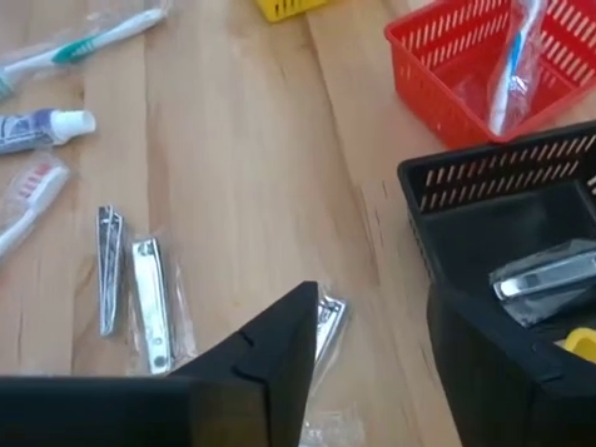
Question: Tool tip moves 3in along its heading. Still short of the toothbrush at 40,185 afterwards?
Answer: Yes

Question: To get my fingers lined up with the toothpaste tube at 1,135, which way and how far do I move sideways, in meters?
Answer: 0.245m to the left or so.

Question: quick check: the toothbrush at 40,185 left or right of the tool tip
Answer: From what I can see, left.

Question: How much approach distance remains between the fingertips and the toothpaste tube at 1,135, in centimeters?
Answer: 18.7cm along the approach axis.

